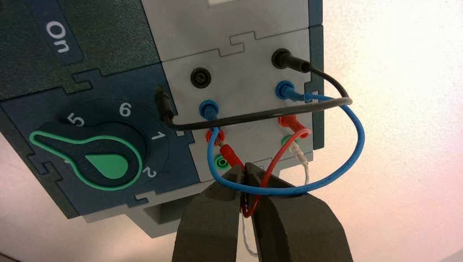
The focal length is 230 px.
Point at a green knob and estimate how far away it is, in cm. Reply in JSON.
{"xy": [104, 164], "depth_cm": 14.5}
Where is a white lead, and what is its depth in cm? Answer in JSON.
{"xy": [300, 155], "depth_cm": 17.6}
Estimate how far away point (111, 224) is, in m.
0.30
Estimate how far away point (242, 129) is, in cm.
17.6
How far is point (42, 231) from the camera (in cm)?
28.6
